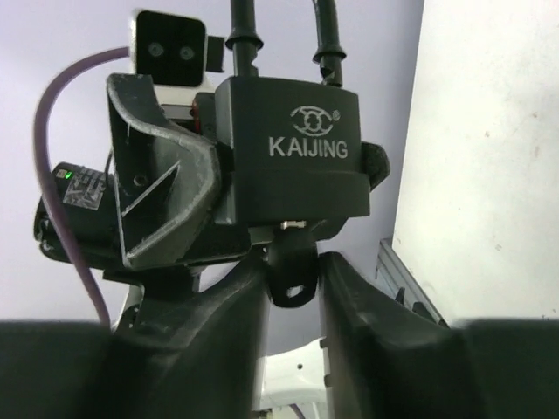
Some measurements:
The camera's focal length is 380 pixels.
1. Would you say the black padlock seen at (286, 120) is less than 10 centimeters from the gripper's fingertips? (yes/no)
yes
